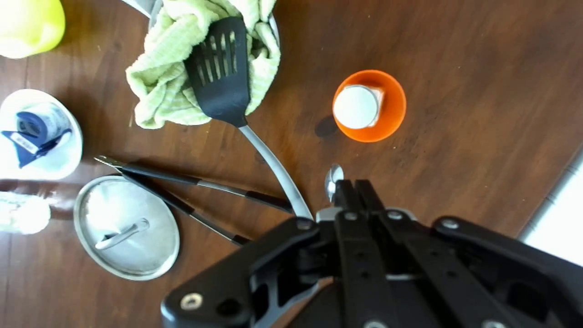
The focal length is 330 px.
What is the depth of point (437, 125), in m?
0.435
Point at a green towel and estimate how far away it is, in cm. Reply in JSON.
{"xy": [159, 91], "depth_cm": 37.0}
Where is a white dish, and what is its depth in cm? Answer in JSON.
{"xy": [69, 151], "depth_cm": 51.1}
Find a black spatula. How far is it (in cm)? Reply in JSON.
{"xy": [223, 86], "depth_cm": 36.7}
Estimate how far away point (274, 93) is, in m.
0.460
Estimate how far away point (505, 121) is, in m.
0.419
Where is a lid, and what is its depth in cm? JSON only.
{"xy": [127, 228], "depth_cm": 55.9}
